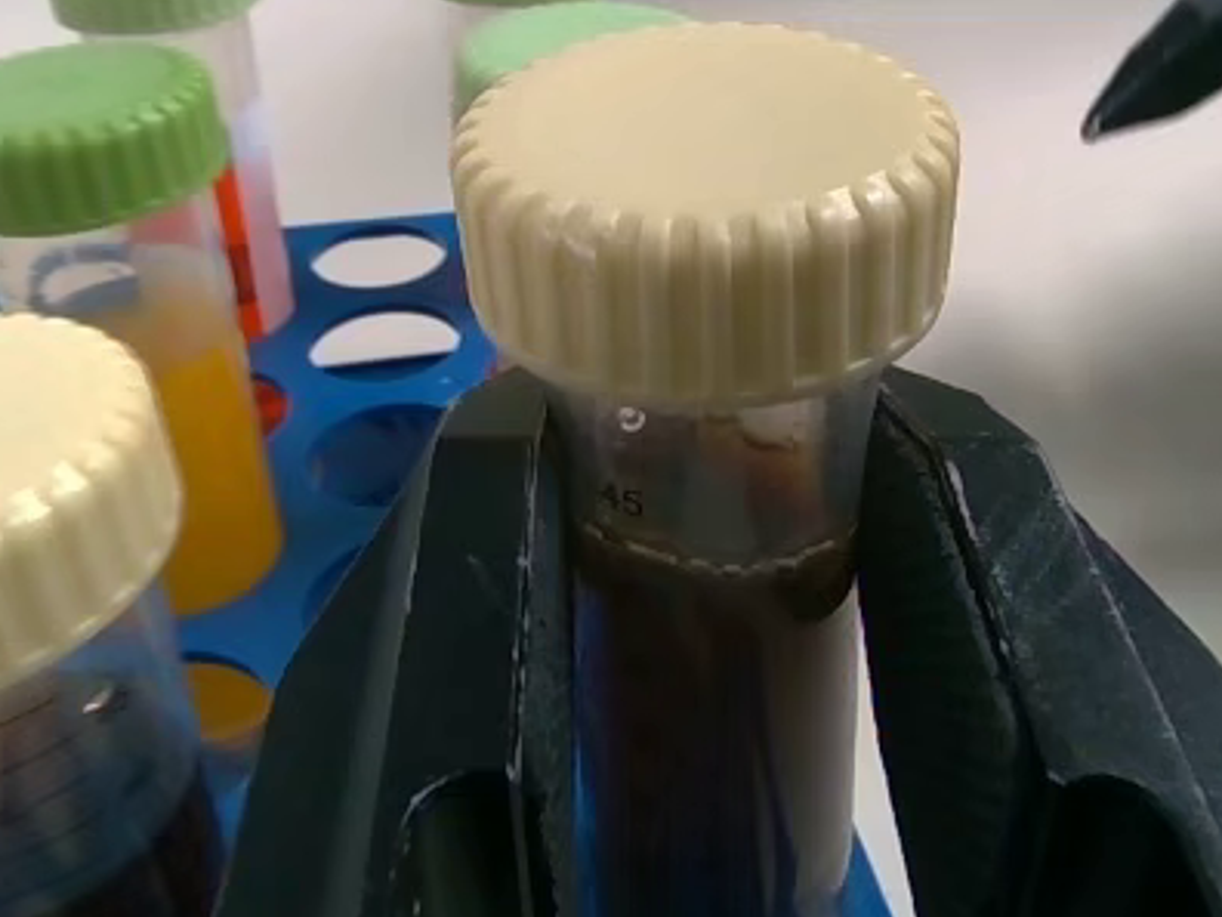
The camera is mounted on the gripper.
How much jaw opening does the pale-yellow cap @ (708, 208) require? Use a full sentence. To grasp the pale-yellow cap @ (708, 208), the gripper must open about 3.0 centimetres.
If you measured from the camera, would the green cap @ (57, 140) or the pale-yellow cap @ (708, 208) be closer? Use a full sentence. Between the green cap @ (57, 140) and the pale-yellow cap @ (708, 208), the one closer to the camera is the pale-yellow cap.
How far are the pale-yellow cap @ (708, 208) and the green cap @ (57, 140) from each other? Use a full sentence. The 3D distance between the pale-yellow cap @ (708, 208) and the green cap @ (57, 140) comes to 9.5 centimetres.
